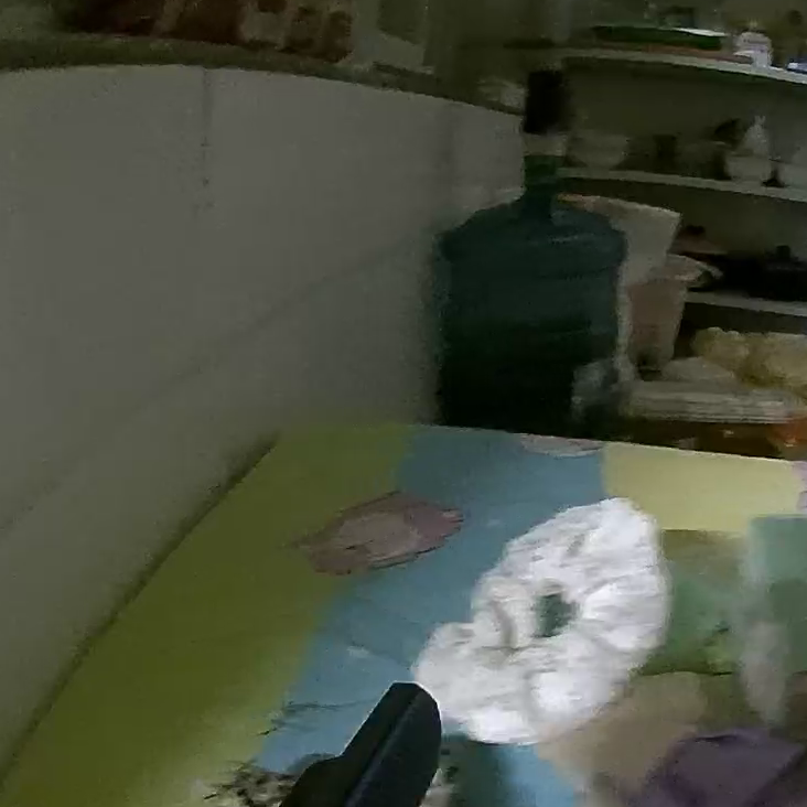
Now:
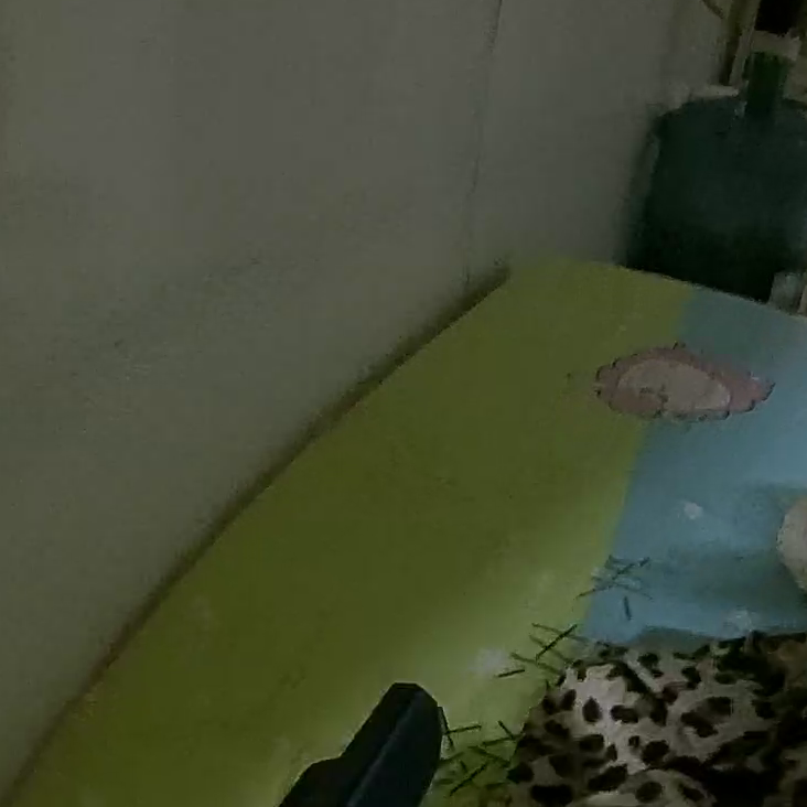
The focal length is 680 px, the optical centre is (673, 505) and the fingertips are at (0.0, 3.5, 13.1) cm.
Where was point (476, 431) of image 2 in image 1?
[211, 610]
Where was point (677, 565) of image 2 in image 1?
[337, 701]
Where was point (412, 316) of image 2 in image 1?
[170, 516]
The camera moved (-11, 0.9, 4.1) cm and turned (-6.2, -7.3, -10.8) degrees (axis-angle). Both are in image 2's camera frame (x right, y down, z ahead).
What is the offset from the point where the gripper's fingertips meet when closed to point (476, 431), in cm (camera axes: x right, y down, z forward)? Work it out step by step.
Same point in image 1: (211, 610)
Lens distortion: too large to triangulate
Estimated depth: about 24.9 cm
Right of the camera: about -7.5 cm
Down from the camera: about -2.8 cm
Offset = (right, down, depth) - fingertips = (-7.5, -2.8, 24.9) - (0.0, 3.5, 13.1) = (-7.5, -6.3, 11.8) cm
Between the fingers? no
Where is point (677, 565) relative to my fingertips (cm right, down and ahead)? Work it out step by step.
Same point in image 1: (337, 701)
Lens distortion: too large to triangulate
Estimated depth: about 21.4 cm
Right of the camera = (x - centre x) * depth / focal length = (677 - 673) * 21.4 / 680 = 0.1 cm
Down from the camera = (y - centre y) * depth / focal length = (565 - 505) * 21.4 / 680 = 1.9 cm
Offset = (right, down, depth) - fingertips = (0.1, 1.9, 21.4) - (0.0, 3.5, 13.1) = (0.1, -1.6, 8.3) cm
Between the fingers? no
